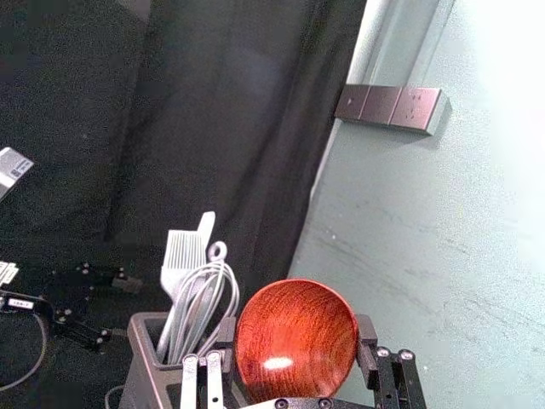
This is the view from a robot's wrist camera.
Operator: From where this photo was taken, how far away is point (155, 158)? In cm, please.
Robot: 79.1 centimetres
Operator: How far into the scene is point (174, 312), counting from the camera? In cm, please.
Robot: 27.1 centimetres
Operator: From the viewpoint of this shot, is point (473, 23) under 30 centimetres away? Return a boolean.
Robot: false
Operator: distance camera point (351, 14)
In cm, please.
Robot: 85.6 centimetres
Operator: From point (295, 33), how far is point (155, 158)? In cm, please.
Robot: 45.9 centimetres
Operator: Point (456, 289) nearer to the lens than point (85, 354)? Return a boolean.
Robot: false
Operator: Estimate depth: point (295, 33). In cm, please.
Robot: 82.4 centimetres
